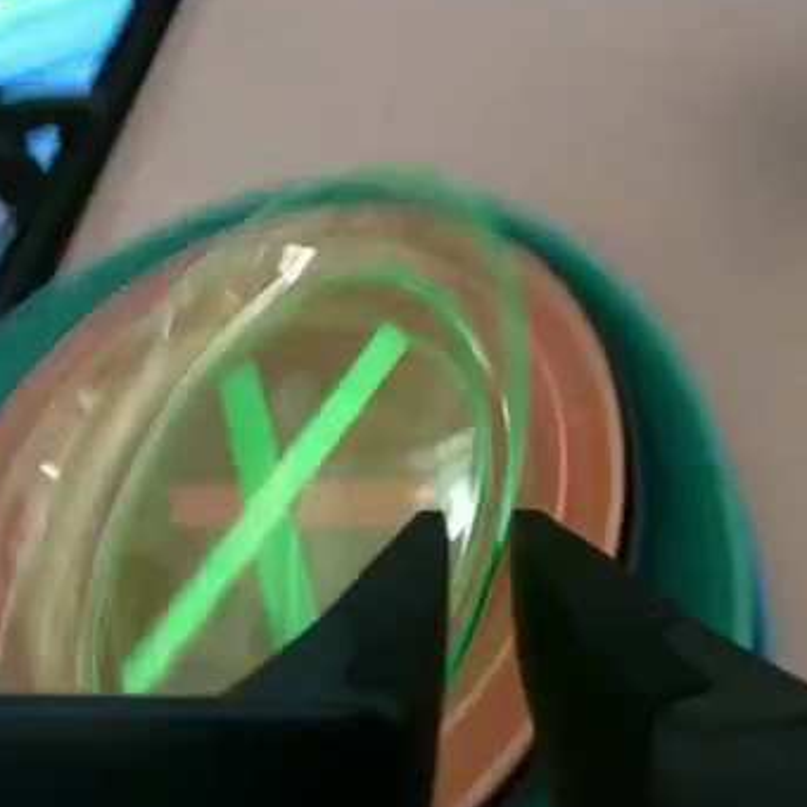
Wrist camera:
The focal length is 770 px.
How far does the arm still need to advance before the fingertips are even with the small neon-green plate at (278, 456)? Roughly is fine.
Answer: The small neon-green plate at (278, 456) is 80mm ahead.
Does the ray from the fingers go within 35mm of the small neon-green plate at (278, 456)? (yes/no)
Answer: No
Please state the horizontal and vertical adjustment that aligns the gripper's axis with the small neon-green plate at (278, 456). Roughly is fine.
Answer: Move 42mm to the left and 22mm down.
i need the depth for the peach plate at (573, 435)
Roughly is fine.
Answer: 162mm.
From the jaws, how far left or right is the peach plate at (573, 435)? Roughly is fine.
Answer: About 26mm to the right, I think.
